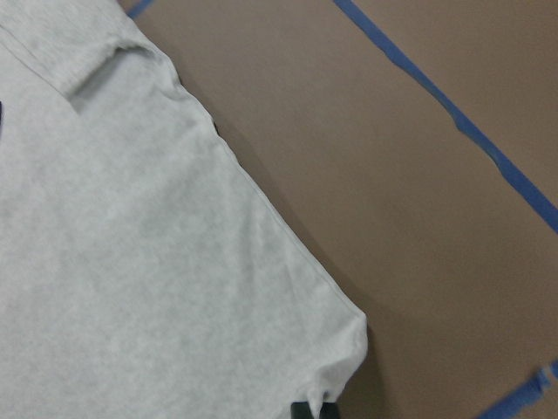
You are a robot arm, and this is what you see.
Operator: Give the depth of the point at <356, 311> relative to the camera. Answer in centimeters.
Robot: 25.3 cm
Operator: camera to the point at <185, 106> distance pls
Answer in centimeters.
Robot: 31.7 cm
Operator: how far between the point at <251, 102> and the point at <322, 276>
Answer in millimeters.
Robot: 140 mm
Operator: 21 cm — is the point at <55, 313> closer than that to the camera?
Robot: no
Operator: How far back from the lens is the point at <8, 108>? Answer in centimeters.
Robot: 36.5 cm
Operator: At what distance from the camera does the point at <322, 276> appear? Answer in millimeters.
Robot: 265 mm
